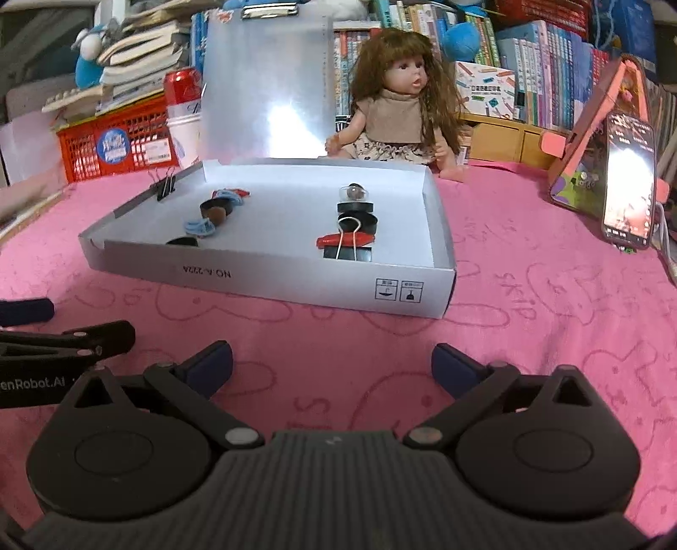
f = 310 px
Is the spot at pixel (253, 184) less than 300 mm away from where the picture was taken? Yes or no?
no
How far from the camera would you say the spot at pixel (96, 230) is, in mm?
~231 mm
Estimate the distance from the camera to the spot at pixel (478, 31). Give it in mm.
~429 mm
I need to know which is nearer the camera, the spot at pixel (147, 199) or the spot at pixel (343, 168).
the spot at pixel (147, 199)
